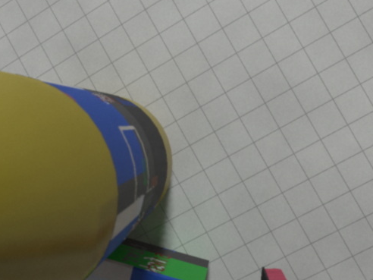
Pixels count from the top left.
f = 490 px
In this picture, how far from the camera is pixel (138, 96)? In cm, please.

Depth: 20.9 cm.

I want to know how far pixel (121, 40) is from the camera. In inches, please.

It's 8.2 in away.

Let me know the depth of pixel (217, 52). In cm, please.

I'd say 20.5 cm.

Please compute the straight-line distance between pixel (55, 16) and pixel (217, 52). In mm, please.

Around 73 mm, point to point.

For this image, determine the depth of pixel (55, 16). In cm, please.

Roughly 21.2 cm from the viewpoint.

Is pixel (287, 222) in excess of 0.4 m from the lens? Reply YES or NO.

NO.

